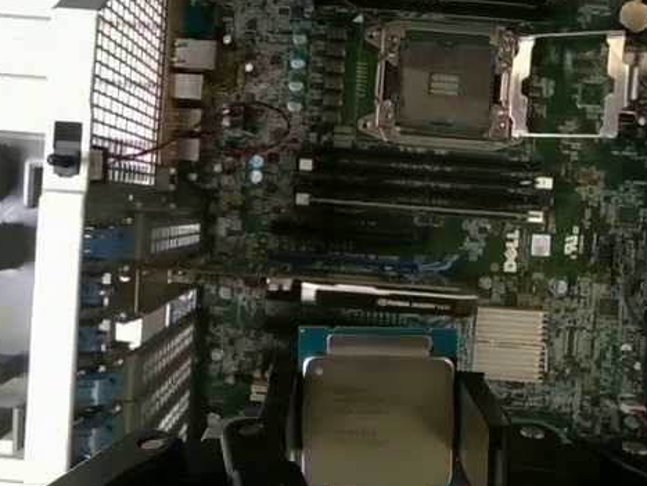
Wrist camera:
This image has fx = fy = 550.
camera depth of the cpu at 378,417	0.156 m
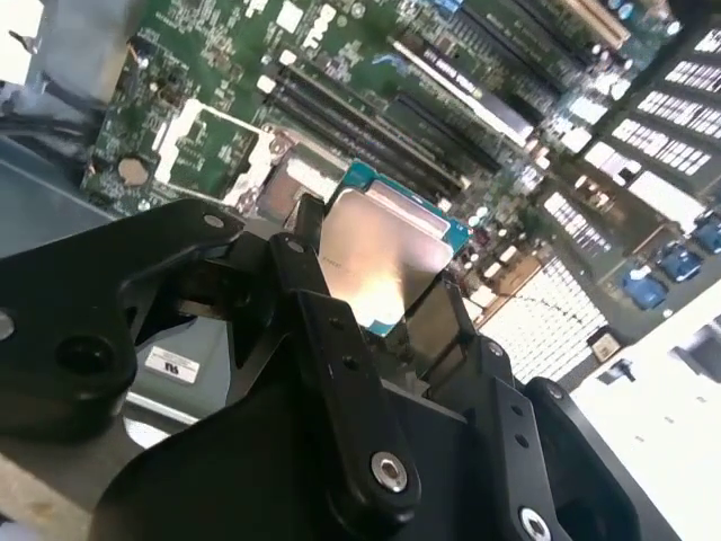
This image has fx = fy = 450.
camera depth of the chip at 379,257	0.138 m
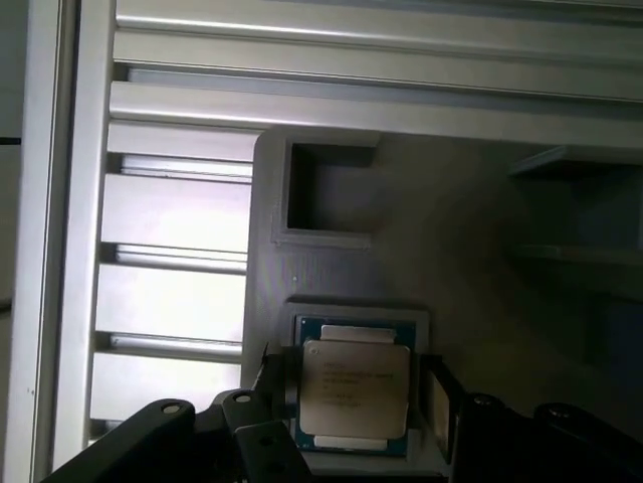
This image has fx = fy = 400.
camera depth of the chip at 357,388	0.159 m
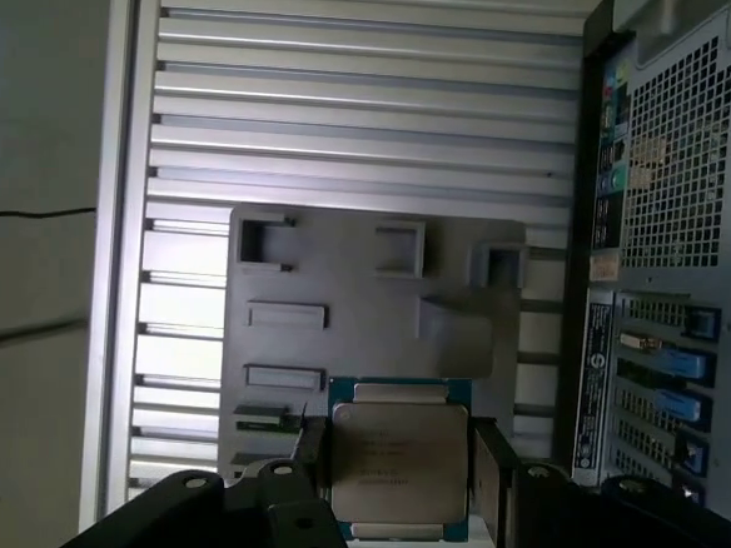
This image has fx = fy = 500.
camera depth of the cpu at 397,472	0.153 m
